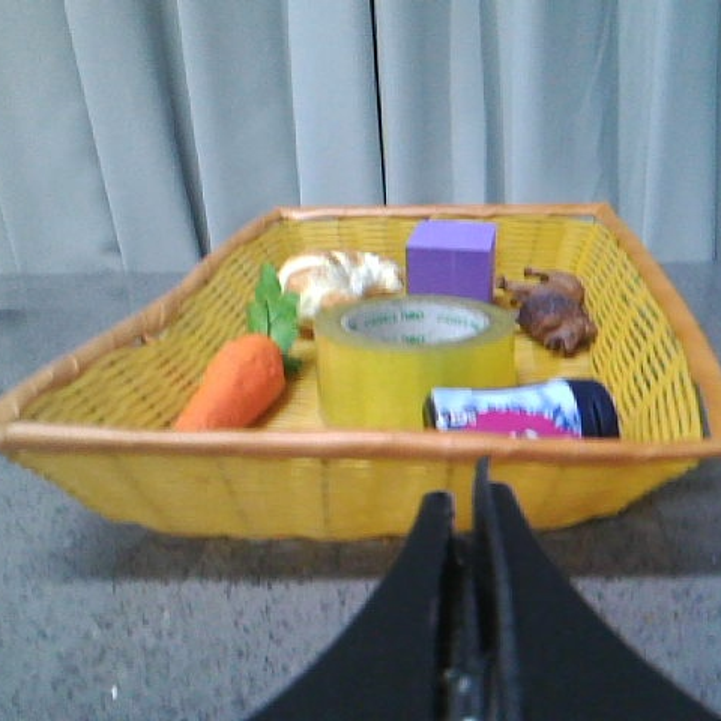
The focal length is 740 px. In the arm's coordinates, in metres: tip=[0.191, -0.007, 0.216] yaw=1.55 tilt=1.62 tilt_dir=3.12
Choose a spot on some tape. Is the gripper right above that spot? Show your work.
Tape: at (388, 352)
Where the gripper would land: below the image
Gap right in the image: about -0.040 m
Gap up in the image: about 0.239 m
Image right, in the arm's axes = (cos(yaw), sin(yaw)) = (cos(1.55), sin(1.55)) = (0.021, 1.000)
Image up, in the arm's axes = (-sin(yaw), cos(yaw)) = (-1.000, 0.021)
Move = gap right * image right + gap up * image up = -0.040 * (0.021, 1.000) + 0.239 * (-1.000, 0.021) = (-0.240, -0.035) m
Target = tip + move = (0.191, -0.007) + (-0.240, -0.035) = (-0.049, -0.042) m
Length of the move = sqrt((-0.240)^2 + (-0.035)^2) = 0.243 m
Lined up (within 0.02 m)? 0.243 >= 0.02, so no
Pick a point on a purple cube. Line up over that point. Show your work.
Purple cube: at (451, 254)
Where the gripper would land: below the image
Gap right in the image: about -0.009 m
Gap up in the image: about 0.408 m
Image right, in the arm's axes = (cos(yaw), sin(yaw)) = (cos(1.55), sin(1.55)) = (0.021, 1.000)
Image up, in the arm's axes = (-sin(yaw), cos(yaw)) = (-1.000, 0.021)
Move = gap right * image right + gap up * image up = -0.009 * (0.021, 1.000) + 0.408 * (-1.000, 0.021) = (-0.408, 0.000) m
Target = tip + move = (0.191, -0.007) + (-0.408, 0.000) = (-0.217, -0.007) m
Length of the move = sqrt((-0.408)^2 + 0.000^2) = 0.408 m
Lined up to begin with (within 0.02 m)? 0.408 >= 0.02, so no
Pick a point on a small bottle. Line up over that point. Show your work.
Small bottle: at (561, 406)
Where the gripper would land: below the image
Gap right in the image: about 0.037 m
Gap up in the image: about 0.186 m
Image right, in the arm's axes = (cos(yaw), sin(yaw)) = (cos(1.55), sin(1.55)) = (0.021, 1.000)
Image up, in the arm's axes = (-sin(yaw), cos(yaw)) = (-1.000, 0.021)
Move = gap right * image right + gap up * image up = 0.037 * (0.021, 1.000) + 0.186 * (-1.000, 0.021) = (-0.185, 0.041) m
Target = tip + move = (0.191, -0.007) + (-0.185, 0.041) = (0.006, 0.034) m
Length of the move = sqrt((-0.185)^2 + 0.041^2) = 0.189 m
Lined up to begin with (within 0.02 m)? 0.189 >= 0.02, so no
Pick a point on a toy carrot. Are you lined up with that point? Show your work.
Toy carrot: at (244, 379)
Where the gripper would land: below the image
Gap right in the image: about -0.121 m
Gap up in the image: about 0.267 m
Image right, in the arm's axes = (cos(yaw), sin(yaw)) = (cos(1.55), sin(1.55)) = (0.021, 1.000)
Image up, in the arm's axes = (-sin(yaw), cos(yaw)) = (-1.000, 0.021)
Move = gap right * image right + gap up * image up = -0.121 * (0.021, 1.000) + 0.267 * (-1.000, 0.021) = (-0.270, -0.115) m
Target = tip + move = (0.191, -0.007) + (-0.270, -0.115) = (-0.079, -0.122) m
Length of the move = sqrt((-0.270)^2 + (-0.115)^2) = 0.293 m
Lined up (within 0.02 m)? 0.293 >= 0.02, so no
